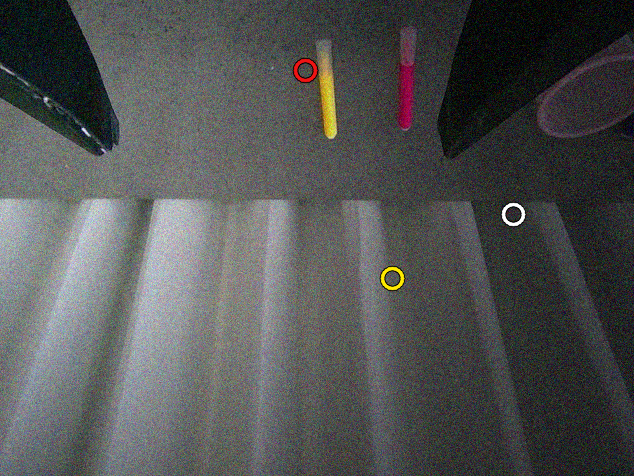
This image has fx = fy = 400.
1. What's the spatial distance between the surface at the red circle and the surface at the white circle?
0.458 m
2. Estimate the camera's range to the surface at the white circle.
0.680 m
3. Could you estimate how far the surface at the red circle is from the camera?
0.427 m
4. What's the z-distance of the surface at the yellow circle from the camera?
0.623 m
